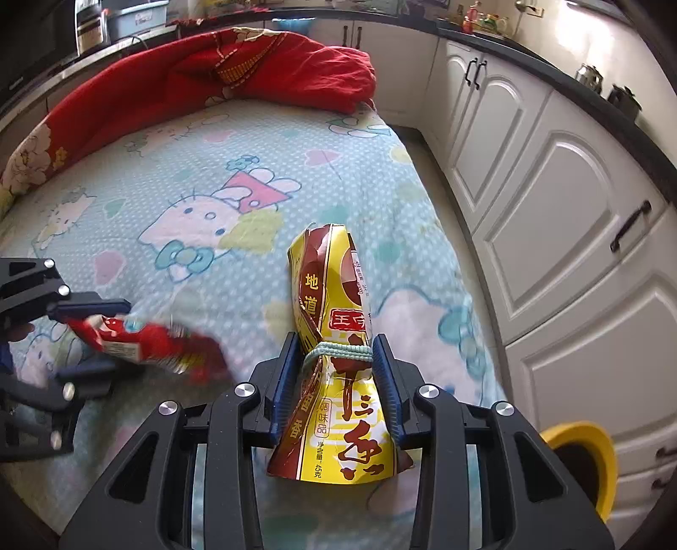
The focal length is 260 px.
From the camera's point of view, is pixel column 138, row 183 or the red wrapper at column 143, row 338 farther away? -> pixel column 138, row 183
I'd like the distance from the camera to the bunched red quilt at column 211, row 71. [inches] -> 9.2 in
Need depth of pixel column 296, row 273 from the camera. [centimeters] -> 12.5 cm
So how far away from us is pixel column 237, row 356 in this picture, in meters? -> 0.116 m
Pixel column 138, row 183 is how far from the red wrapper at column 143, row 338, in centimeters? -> 17.6 cm
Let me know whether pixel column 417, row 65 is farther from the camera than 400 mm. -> yes
